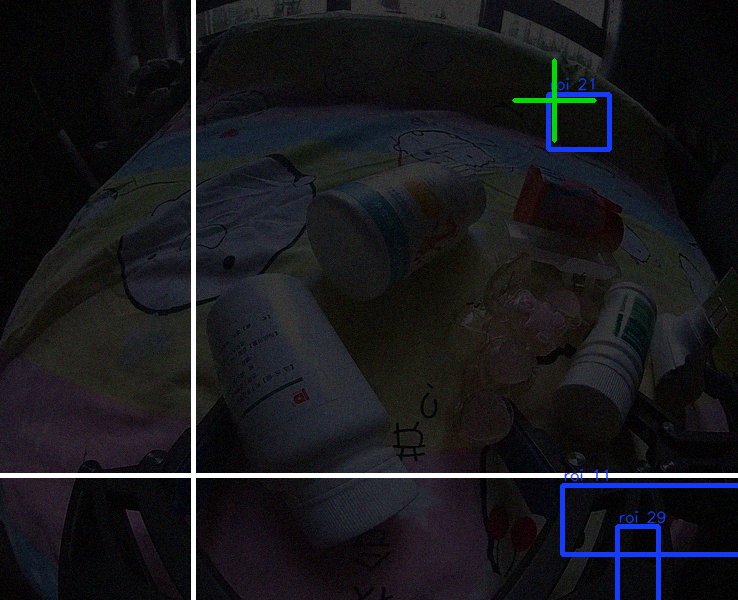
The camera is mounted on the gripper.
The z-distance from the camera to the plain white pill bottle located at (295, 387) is 67 mm.
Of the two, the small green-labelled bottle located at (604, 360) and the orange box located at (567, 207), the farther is the orange box.
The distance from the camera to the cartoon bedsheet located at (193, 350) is 117 mm.
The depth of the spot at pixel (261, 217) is 173 mm.
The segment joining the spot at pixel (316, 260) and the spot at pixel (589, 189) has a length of 190 mm.
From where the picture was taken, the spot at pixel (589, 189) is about 136 mm away.
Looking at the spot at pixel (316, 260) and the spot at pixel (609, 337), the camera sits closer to the spot at pixel (609, 337).
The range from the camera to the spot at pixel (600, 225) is 133 mm.
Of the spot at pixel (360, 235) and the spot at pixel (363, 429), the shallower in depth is the spot at pixel (363, 429).
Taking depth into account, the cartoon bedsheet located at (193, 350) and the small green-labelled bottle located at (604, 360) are 178 mm apart.
